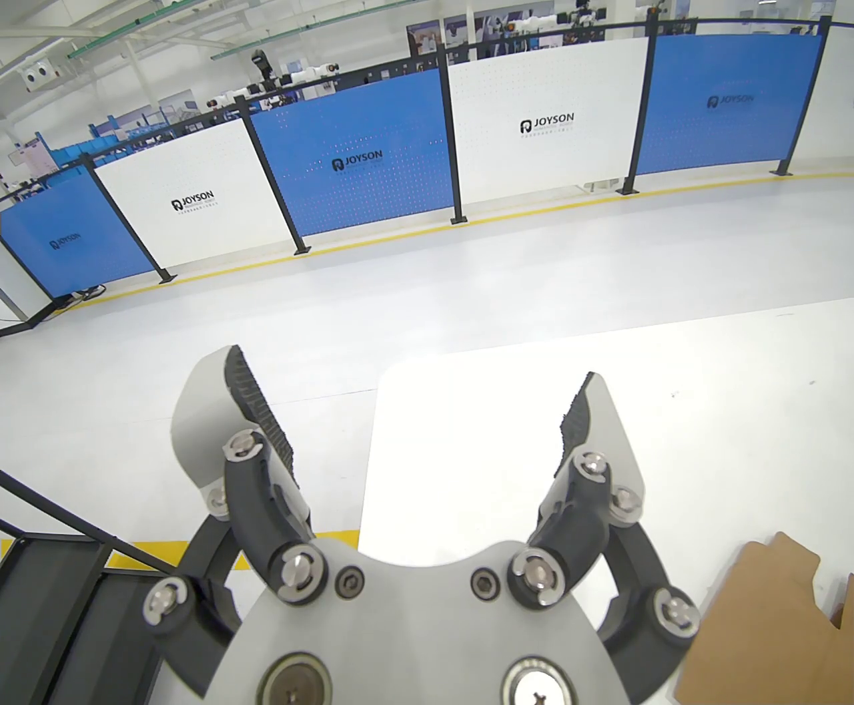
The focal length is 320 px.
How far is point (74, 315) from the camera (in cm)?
268.4
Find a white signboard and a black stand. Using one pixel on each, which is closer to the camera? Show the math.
White signboard: pixel (547, 118), depth ~ 217.3 cm
Black stand: pixel (440, 50), depth ~ 192.8 cm
Comparison: 192.8 < 217.3
Answer: black stand
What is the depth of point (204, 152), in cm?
223.7
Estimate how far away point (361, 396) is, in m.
1.459
